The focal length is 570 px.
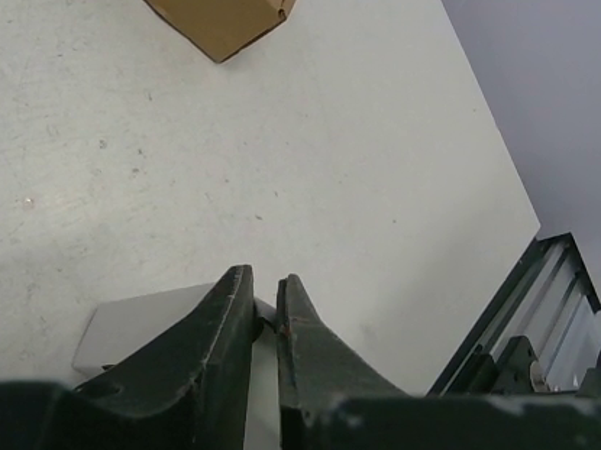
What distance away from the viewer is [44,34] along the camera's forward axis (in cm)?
22.8

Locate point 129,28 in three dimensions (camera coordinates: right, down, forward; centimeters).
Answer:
(-8.0, -9.2, 26.3)

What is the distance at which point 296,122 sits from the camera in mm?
337

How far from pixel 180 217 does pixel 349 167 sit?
0.144 m

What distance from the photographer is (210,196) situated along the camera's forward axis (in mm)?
271

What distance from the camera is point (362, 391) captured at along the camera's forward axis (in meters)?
0.076

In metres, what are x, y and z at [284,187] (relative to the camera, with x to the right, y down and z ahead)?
(-0.009, -0.021, 0.313)

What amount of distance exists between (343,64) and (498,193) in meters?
0.219

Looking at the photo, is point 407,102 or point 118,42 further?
point 407,102

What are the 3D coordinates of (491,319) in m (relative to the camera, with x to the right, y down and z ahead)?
(0.151, 0.074, 0.455)

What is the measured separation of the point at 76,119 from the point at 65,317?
8.1 cm

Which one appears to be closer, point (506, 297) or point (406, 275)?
point (406, 275)

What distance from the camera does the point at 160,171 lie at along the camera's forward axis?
0.253 meters

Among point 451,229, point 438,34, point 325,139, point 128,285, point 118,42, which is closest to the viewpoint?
point 128,285

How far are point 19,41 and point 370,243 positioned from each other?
0.734ft

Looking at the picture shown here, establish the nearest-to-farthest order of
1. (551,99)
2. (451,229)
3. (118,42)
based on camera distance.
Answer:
(118,42), (451,229), (551,99)

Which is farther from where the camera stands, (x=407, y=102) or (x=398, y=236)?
(x=407, y=102)

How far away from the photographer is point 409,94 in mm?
453

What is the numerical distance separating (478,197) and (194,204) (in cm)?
30.6

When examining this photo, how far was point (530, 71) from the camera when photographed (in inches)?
23.55

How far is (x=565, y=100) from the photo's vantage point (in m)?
0.589

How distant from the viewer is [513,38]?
1.956 feet

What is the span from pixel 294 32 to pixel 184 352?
0.307 m
